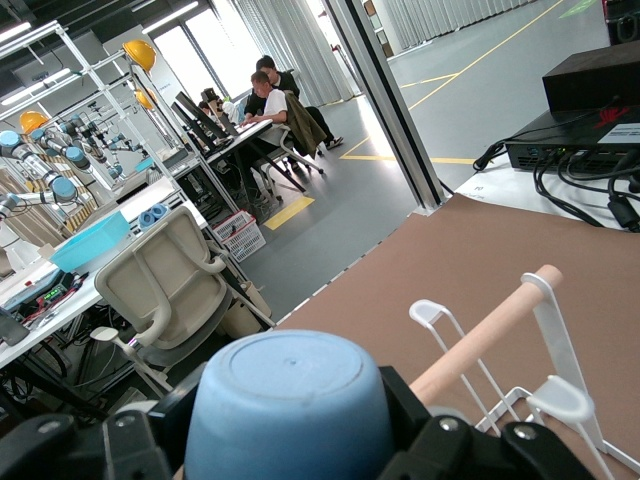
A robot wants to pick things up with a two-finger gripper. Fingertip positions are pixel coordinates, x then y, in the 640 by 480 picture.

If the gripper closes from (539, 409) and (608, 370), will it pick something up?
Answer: No

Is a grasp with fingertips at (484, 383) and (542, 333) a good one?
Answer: No

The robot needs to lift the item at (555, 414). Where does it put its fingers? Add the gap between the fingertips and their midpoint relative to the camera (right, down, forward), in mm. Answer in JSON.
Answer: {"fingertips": [[547, 466], [599, 404]], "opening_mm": 43, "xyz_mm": [126, 95, 192]}

